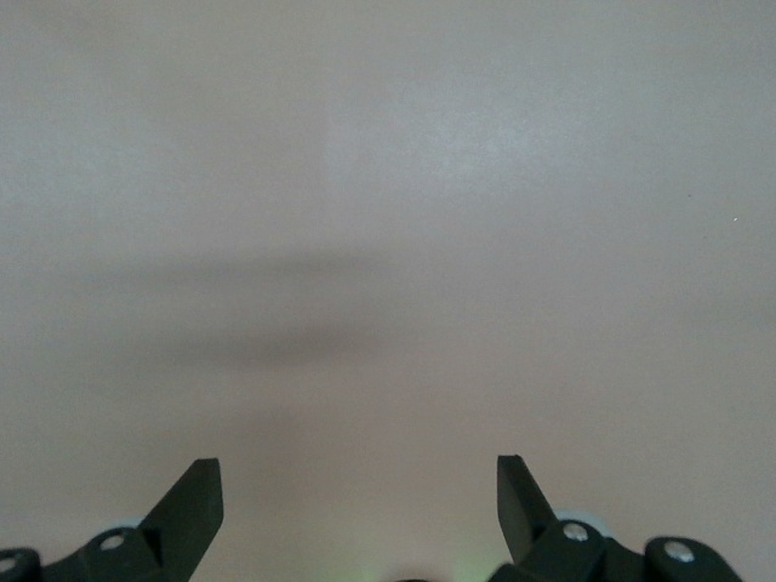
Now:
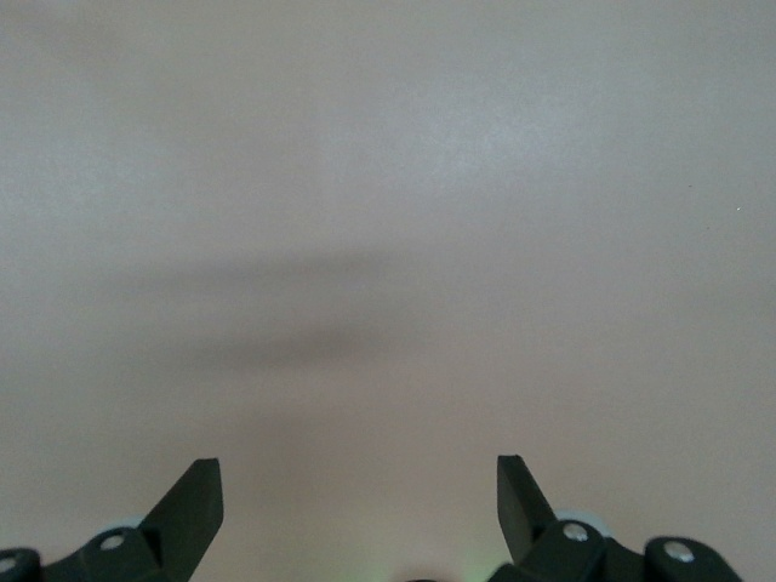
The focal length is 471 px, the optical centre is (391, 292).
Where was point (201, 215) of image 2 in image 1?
[204, 208]
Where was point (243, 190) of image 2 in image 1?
[246, 185]
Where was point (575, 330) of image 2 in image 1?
[573, 333]
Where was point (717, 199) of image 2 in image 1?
[715, 208]
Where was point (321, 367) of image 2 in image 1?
[320, 365]
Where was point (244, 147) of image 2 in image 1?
[249, 141]
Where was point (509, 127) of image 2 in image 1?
[515, 131]
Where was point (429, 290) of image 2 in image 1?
[431, 290]
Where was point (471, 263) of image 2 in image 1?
[473, 265]
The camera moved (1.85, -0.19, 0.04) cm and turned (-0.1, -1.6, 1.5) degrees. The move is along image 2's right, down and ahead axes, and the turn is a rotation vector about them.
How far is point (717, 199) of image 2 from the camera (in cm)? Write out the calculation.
In image 1: (715, 208)
Lens distortion: small
Corrected for the turn = (715, 208) rotated by (0.1, 1.6, -1.5) degrees = (732, 197)
Disparity in x = 732 − 717 = 15 px
Pixels from centre = 732 − 391 = 341 px
Depth = (focal length × move right − pixels from centre × move ahead) / disparity = (471 × 1.85 − 341 × 0.04) / 15 = (871.35 − 13.64) / 15 = 857.71 / 15 = 57.2 cm
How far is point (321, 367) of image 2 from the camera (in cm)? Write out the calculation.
In image 1: (320, 365)
Lens distortion: small
Corrected for the turn = (320, 365) rotated by (0.1, 1.6, -1.5) degrees = (335, 366)
Disparity in x = 335 − 321 = 14 px
Pixels from centre = 335 − 391 = -56 px
Depth = (focal length × move right − pixels from centre × move ahead) / disparity = (471 × 1.85 − (-56) × 0.04) / 14 = (871.35 − (-2.24)) / 14 = 873.59 / 14 = 62.4 cm
